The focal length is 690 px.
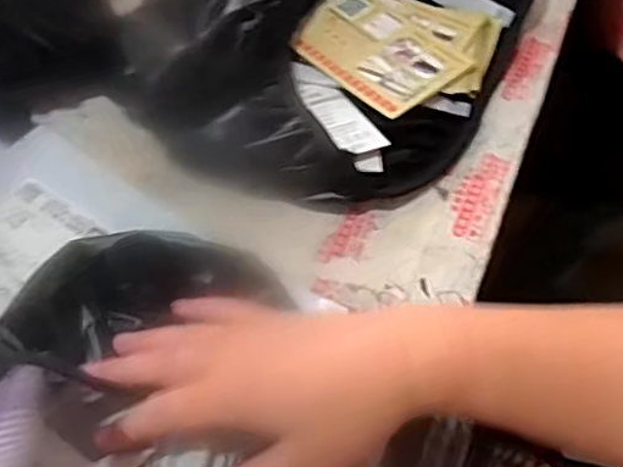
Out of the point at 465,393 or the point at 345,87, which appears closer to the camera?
the point at 465,393

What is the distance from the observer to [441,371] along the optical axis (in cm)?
31.9

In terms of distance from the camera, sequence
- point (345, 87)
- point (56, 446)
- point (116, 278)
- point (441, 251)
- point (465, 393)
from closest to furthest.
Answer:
1. point (465, 393)
2. point (56, 446)
3. point (116, 278)
4. point (441, 251)
5. point (345, 87)

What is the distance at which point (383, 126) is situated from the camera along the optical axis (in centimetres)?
50.8

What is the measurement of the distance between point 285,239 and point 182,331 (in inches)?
4.29

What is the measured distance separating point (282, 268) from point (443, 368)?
0.534 feet

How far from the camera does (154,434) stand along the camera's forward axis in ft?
1.16

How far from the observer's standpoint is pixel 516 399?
32.4cm

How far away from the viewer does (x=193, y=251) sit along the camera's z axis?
0.41 m

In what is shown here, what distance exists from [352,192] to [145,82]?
163 mm

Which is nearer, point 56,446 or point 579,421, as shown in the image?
point 579,421

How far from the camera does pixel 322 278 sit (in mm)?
455

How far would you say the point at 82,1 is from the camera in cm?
58.2

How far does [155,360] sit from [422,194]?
0.23m

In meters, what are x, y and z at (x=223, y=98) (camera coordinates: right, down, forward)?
(-0.061, -0.095, 0.471)

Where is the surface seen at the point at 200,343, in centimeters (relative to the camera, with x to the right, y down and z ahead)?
(-5.9, 5.7, 37.4)

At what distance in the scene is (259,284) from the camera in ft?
1.36

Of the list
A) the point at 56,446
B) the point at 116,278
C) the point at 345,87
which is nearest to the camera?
the point at 56,446

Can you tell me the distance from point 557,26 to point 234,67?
0.31 meters

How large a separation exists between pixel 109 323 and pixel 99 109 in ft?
0.66

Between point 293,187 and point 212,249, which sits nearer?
point 212,249

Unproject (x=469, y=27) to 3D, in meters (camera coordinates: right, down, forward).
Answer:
(0.136, -0.179, 0.575)

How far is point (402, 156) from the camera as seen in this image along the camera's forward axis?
19.97 inches
